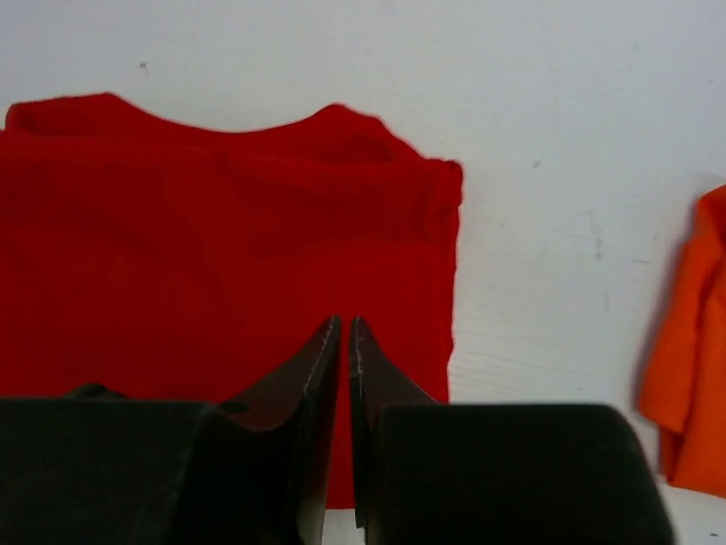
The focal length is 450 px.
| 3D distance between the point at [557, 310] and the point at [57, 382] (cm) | 29 |
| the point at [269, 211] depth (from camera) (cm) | 24 |
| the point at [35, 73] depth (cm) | 27 |
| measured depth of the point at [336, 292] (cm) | 25 |
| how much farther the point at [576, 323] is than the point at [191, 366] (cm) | 4 |
